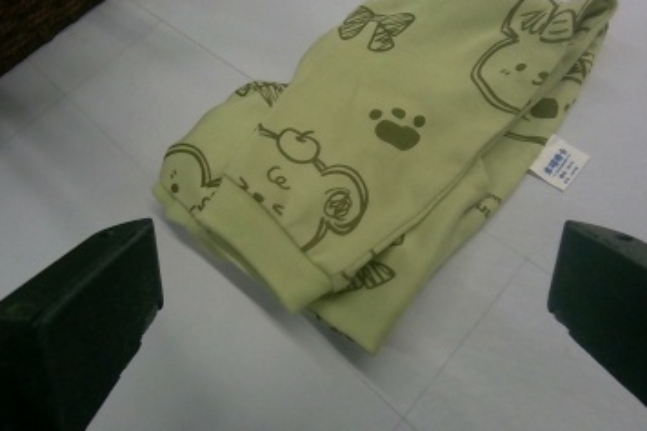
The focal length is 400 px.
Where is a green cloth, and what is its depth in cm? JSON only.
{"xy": [335, 179], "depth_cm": 18.3}
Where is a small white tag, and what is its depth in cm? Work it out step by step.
Position in the image: (560, 162)
Opposite edges: (542, 152), (577, 175)
Size in the image = sqrt((577 - 542)^2 + (175 - 152)^2) = 42 px
Actual size ≈ 2.0 cm
Depth = focal length * actual size / size in the image = 400 * 2.0 / 42 = 19.0 cm
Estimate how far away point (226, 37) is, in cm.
28.4
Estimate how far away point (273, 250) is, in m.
0.169
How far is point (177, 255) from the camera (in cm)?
21.4
